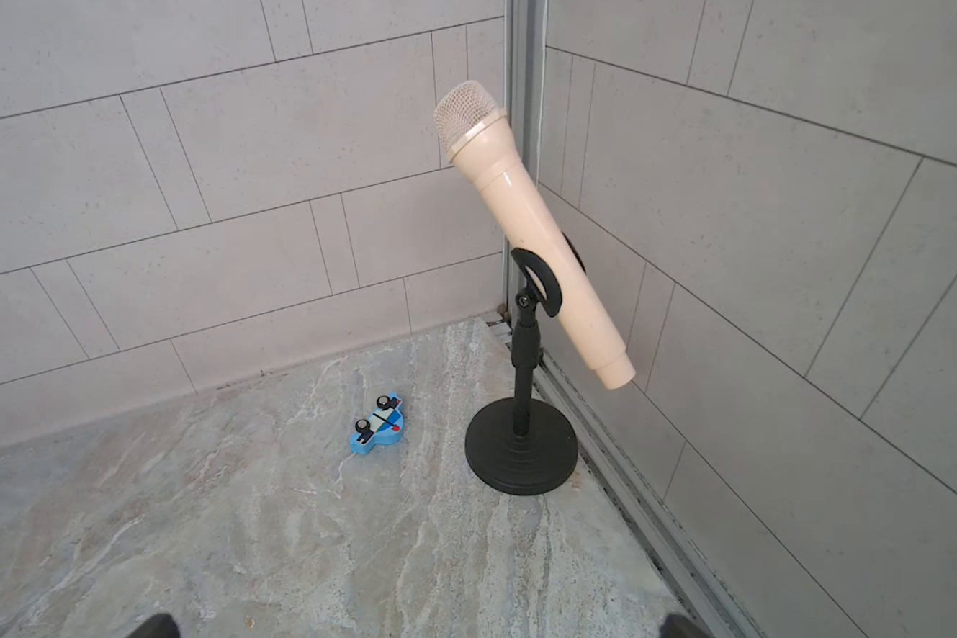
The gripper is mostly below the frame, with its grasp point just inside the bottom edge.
Input: Which way is the blue toy car from the gripper, left or right?
Output: Left.
Input: From the tips of the fingers, how far forward along the approach axis is the blue toy car (millimeters)?
Output: 378 mm.
